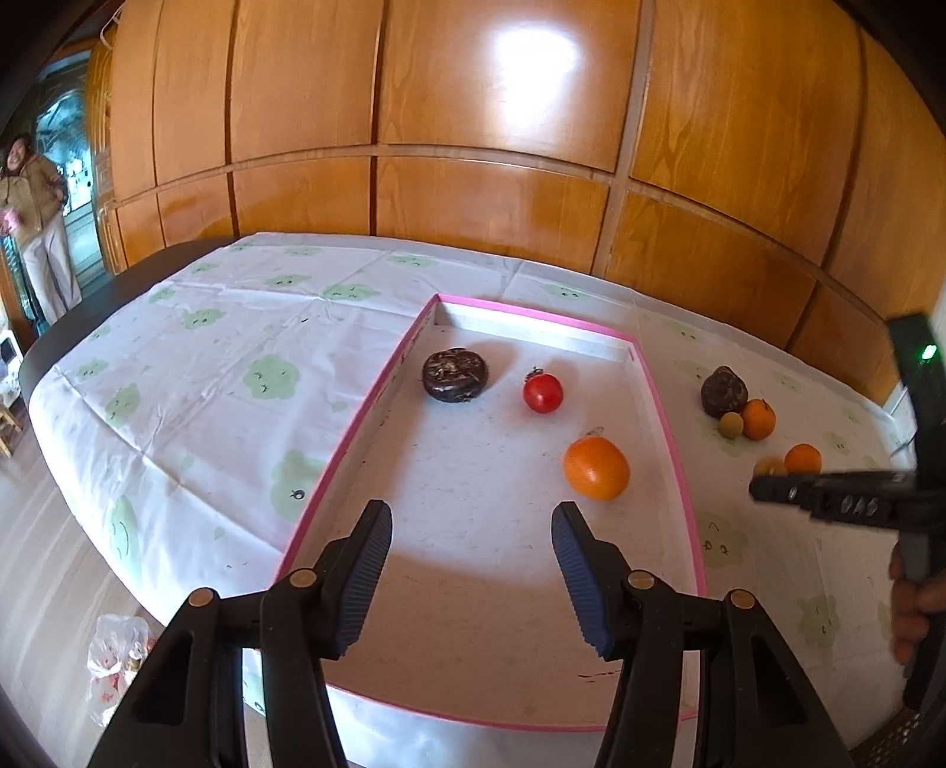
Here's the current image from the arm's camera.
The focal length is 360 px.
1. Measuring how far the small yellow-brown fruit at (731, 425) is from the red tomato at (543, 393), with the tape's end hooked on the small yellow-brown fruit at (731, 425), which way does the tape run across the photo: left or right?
left
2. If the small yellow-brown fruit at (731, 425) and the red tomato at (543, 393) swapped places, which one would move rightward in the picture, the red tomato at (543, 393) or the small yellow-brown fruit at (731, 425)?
the red tomato
